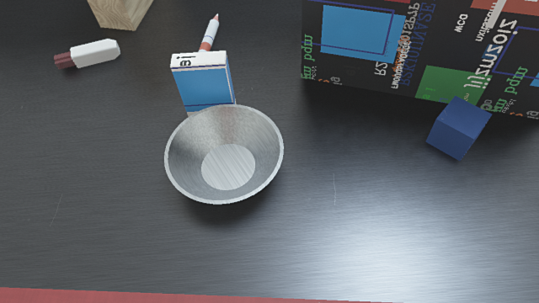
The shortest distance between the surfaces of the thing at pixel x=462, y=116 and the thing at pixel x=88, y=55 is 27 centimeters.
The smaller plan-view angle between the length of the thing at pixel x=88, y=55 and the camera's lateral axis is 17°.
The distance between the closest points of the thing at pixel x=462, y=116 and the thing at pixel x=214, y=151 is 10 centimeters.
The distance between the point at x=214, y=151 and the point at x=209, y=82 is 5 centimeters.
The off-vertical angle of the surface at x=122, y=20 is 0°.
